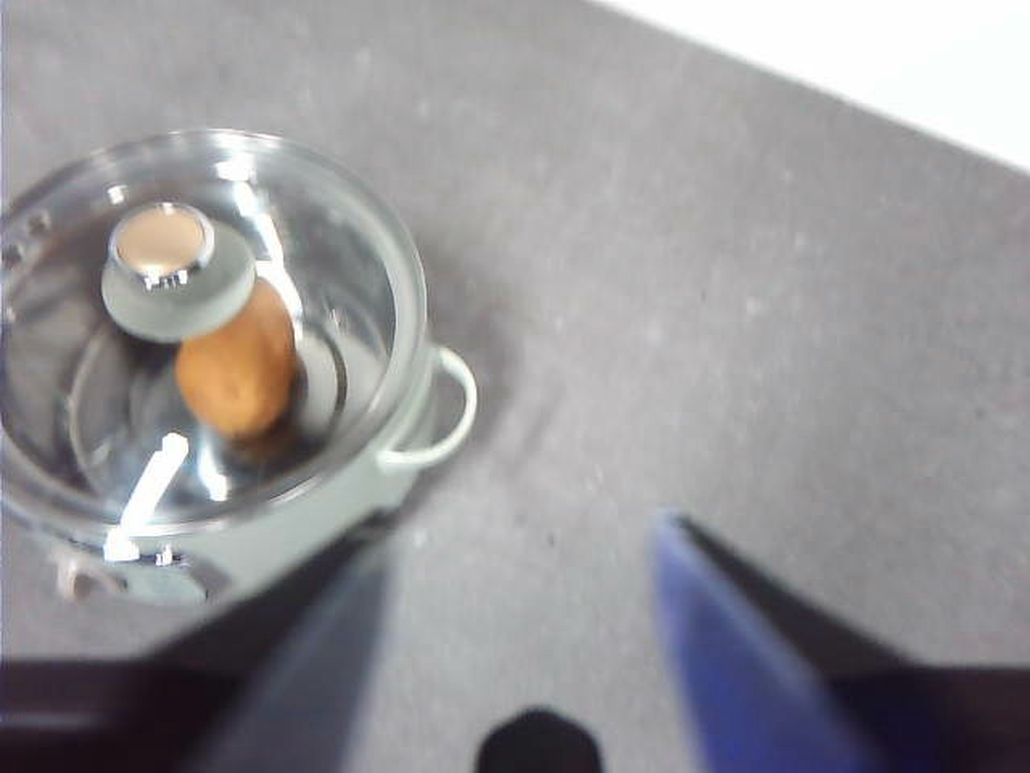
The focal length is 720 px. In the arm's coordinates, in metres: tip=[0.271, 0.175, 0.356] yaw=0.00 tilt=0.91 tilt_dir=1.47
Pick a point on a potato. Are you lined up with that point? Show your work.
Potato: at (237, 376)
Where the gripper would land if lowered vertically: (445, 722)
Offset right in the picture ≈ -0.130 m
Offset up in the picture ≈ 0.162 m
Picture right, in the arm's axes = (cos(yaw), sin(yaw)) = (cos(0.00), sin(0.00)) = (1.000, 0.000)
Picture up, in the arm's axes = (-sin(yaw), cos(yaw)) = (0.000, 1.000)
Move = offset right × picture right + offset up × picture up = -0.130 × (1.000, 0.000) + 0.162 × (0.000, 1.000) = (-0.130, 0.162) m
Target = tip + move = (0.271, 0.175) + (-0.130, 0.162) = (0.141, 0.337) m
Length of the move = √((-0.130)² + 0.162²) = 0.208 m
Lined up (within 0.02 m)? 0.208 ≥ 0.02, so no
